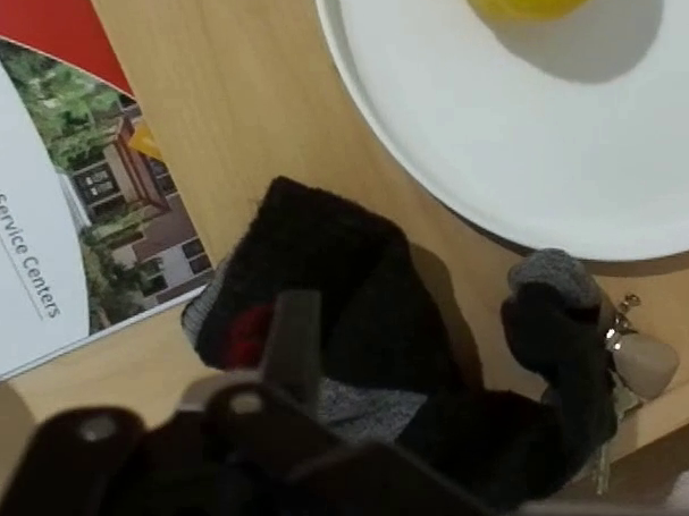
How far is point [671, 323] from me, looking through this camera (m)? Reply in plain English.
The camera sees point [671, 323] at a depth of 0.377 metres.
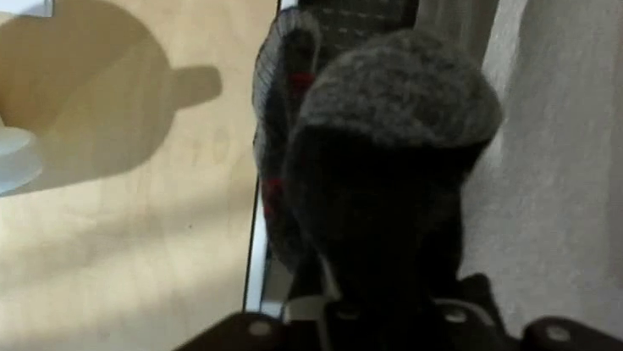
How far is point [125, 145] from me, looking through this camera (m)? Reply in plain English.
The camera sees point [125, 145] at a depth of 0.330 metres.
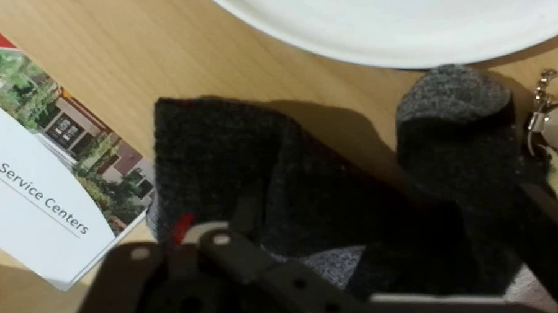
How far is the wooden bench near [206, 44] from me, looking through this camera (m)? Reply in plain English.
The camera sees the wooden bench near [206, 44] at a depth of 0.197 metres.
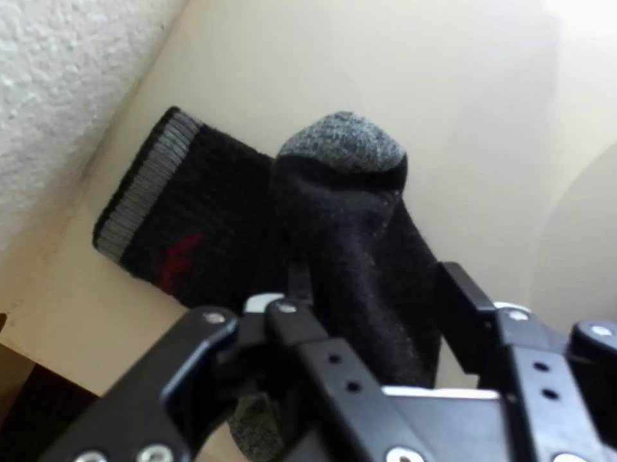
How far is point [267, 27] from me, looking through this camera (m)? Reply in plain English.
The camera sees point [267, 27] at a depth of 0.218 metres.
